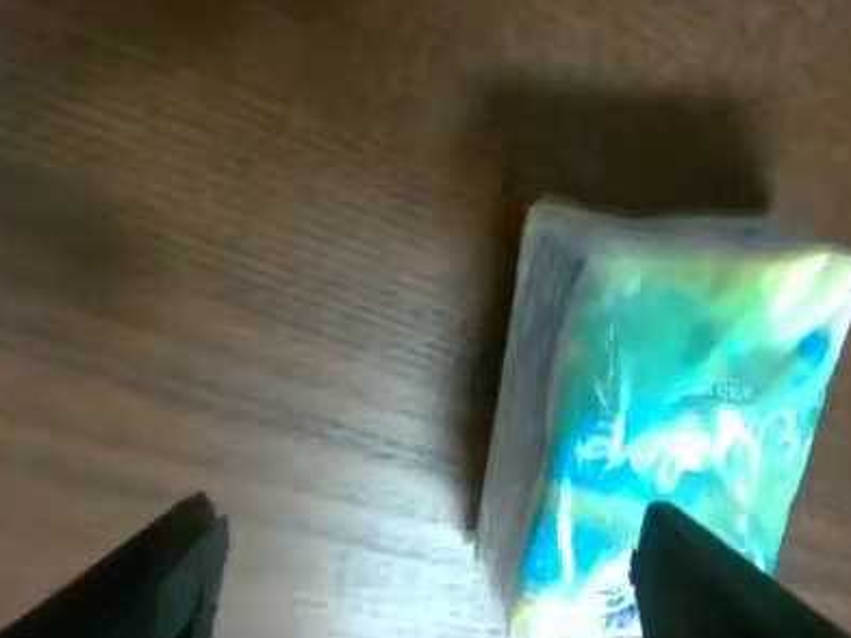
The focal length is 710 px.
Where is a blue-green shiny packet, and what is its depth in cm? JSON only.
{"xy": [671, 411], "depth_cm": 11.1}
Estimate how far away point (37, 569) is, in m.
0.123
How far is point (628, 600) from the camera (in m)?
0.123
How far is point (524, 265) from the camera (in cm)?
12.2
